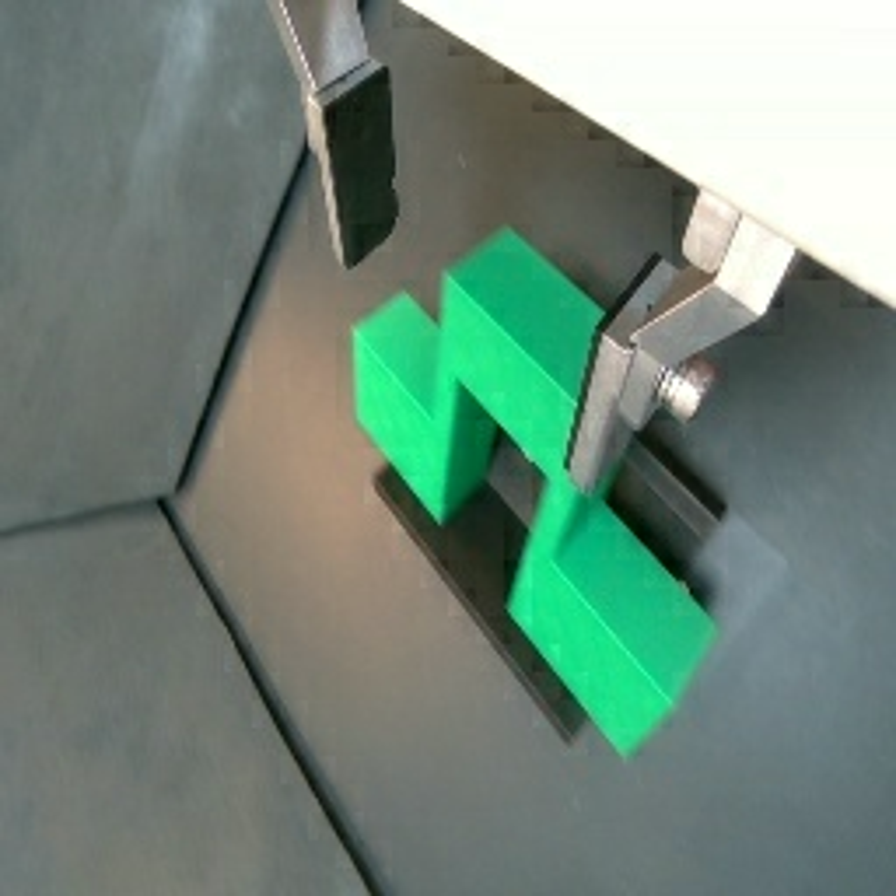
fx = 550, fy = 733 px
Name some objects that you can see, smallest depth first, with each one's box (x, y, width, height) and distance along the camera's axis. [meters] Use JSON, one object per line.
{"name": "green plastic block", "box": [354, 231, 360, 525], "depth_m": 0.160}
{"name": "black plastic base", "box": [374, 444, 347, 298], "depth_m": 0.241}

